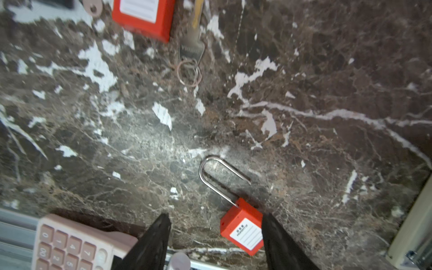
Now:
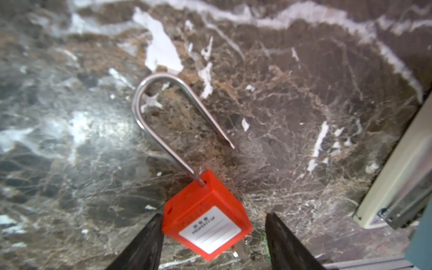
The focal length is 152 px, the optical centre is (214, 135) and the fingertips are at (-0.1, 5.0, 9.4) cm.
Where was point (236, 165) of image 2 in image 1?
[294, 187]
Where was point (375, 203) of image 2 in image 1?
[403, 245]
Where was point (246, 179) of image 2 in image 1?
[298, 198]
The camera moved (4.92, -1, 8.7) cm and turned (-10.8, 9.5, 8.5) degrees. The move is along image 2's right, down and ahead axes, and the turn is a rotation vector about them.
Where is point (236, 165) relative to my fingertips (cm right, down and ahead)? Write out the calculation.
Same point in image 1: (294, 187)
Lens distortion: small
Corrected for the turn = (294, 187) rotated by (10.8, -9.5, -8.5) degrees = (266, 145)
Shift in x = 266 − 236 = 30 px
Pixels from centre = 266 − 214 = 52 px
Depth = (focal length × move right − pixels from centre × move ahead) / shift = (152 × 4.92 − 52 × 8.7) / 30 = (747.84 − 452.4) / 30 = 295.44 / 30 = 9.8 cm
Right of the camera = (x − centre x) × depth / focal length = (236 − 214) × 9.8 / 152 = 1.4 cm
Down from the camera = (y − centre y) × depth / focal length = (165 − 135) × 9.8 / 152 = 1.9 cm
Offset = (right, down, depth) − fingertips = (1.4, 1.9, 9.8) − (-0.1, 5.0, 9.4) = (1.5, -3.1, 0.4) cm
Between the fingers? no
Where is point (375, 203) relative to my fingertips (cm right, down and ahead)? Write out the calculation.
Same point in image 1: (403, 245)
Lens distortion: small, but non-square pixels can throw off triangulation
Depth ≈ 14.4 cm
Right of the camera ≈ 15.3 cm
Down from the camera ≈ 6.1 cm
Offset = (right, down, depth) − fingertips = (15.3, 6.1, 14.4) − (-0.1, 5.0, 9.4) = (15.4, 1.1, 5.0) cm
Between the fingers? no
